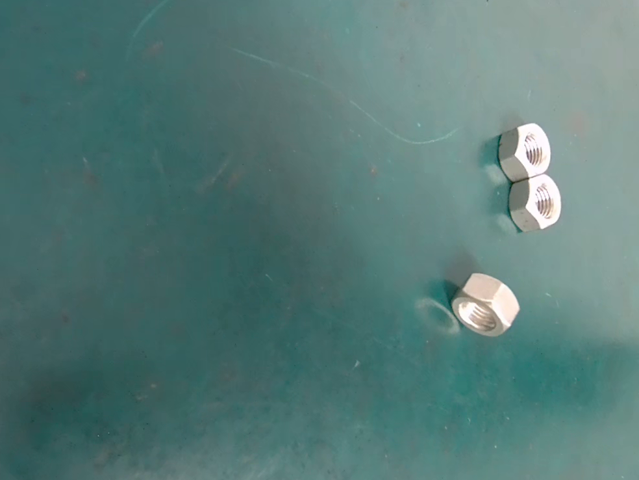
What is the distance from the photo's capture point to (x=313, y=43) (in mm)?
171

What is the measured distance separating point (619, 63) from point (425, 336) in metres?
0.226

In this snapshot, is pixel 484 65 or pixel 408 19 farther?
pixel 484 65

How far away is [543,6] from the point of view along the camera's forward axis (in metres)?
0.248

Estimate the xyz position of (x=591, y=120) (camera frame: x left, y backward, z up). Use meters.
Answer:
(-0.159, -0.259, 0.064)

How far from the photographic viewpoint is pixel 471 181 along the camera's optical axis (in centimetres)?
20.3

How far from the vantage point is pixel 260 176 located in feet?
0.502

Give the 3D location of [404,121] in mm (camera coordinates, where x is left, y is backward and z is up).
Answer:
(-36, -188, 46)

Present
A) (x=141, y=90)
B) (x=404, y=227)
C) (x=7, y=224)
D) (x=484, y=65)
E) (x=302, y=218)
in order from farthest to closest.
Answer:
(x=484, y=65)
(x=404, y=227)
(x=302, y=218)
(x=141, y=90)
(x=7, y=224)

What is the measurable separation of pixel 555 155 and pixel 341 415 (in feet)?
0.578

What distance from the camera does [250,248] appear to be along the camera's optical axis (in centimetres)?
14.8

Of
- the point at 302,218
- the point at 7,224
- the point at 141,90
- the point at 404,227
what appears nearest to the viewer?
the point at 7,224

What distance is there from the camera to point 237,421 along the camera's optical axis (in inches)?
5.40

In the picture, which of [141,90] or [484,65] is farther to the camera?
[484,65]

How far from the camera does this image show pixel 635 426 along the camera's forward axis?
9.62 inches

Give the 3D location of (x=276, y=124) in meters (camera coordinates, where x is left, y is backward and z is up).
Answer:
(0.015, -0.159, 0.037)

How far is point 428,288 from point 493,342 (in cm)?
4.5

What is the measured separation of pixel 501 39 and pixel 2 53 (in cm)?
20.9

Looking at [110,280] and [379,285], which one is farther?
[379,285]

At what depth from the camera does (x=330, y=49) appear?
6.86 inches

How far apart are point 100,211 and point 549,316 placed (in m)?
0.207

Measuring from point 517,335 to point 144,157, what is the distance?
0.176 m

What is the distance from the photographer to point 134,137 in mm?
135
